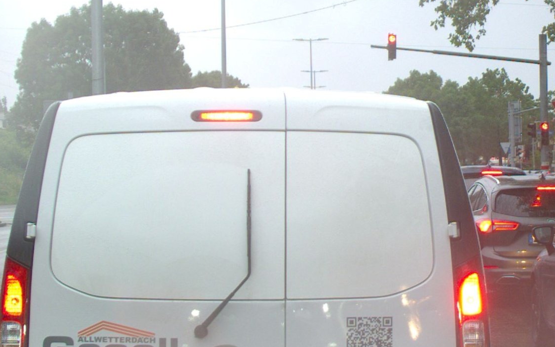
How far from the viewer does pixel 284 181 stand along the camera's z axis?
18.1ft

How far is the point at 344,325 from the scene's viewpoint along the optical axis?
18.0 feet

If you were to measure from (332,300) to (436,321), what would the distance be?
34cm

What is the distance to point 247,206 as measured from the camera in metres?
5.51

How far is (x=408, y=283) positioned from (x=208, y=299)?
65cm

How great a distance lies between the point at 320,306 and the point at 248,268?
0.86 ft

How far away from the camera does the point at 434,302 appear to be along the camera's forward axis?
5.51 metres

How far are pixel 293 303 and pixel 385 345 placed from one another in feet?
1.06

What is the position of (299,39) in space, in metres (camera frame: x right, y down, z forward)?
(0.07, -0.43, 5.54)

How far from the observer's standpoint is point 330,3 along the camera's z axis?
5480 millimetres

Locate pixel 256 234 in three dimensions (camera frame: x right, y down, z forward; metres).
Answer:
(-0.07, 0.19, 5.46)

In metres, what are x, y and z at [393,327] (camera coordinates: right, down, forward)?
(0.37, 0.50, 5.49)

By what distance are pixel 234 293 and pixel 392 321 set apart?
0.52m

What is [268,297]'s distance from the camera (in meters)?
5.48

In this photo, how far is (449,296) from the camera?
5.49m

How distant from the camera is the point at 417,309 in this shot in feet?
18.1

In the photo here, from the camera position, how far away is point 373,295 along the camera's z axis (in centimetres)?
550
